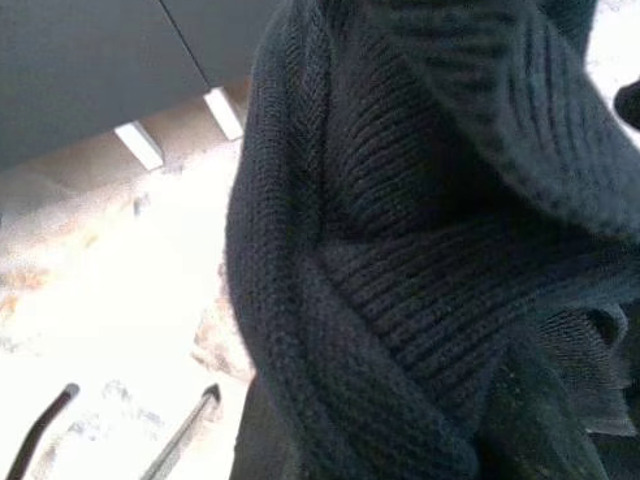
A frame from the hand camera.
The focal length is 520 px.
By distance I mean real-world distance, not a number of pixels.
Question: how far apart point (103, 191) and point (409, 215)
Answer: The distance is about 44.2in.

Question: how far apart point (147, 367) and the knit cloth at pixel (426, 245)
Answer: The distance is about 34.5in.

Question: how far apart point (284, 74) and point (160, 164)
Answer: The distance is about 42.0in.

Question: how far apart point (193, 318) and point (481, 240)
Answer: The distance is about 34.4in.

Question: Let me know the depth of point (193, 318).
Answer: It's about 35.1in away.

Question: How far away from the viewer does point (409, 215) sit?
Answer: 2.4in or so.

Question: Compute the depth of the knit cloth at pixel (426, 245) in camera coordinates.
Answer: Maybe 2.3in.

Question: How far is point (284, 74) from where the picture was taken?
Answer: Somewhere near 2.8in.

